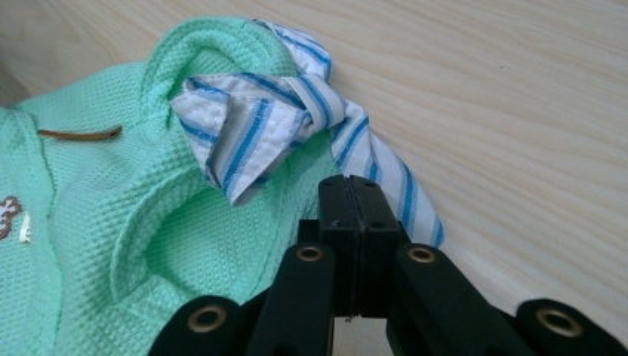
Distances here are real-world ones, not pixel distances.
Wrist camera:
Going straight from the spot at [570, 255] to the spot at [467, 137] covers 64 mm.
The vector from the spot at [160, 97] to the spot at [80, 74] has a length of 71 mm.
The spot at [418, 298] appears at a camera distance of 57 mm.
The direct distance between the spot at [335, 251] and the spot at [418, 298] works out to 22 mm.
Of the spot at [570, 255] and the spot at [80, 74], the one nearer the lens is the spot at [570, 255].
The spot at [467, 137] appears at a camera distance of 154 mm.
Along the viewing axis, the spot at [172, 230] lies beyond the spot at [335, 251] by 61 mm.
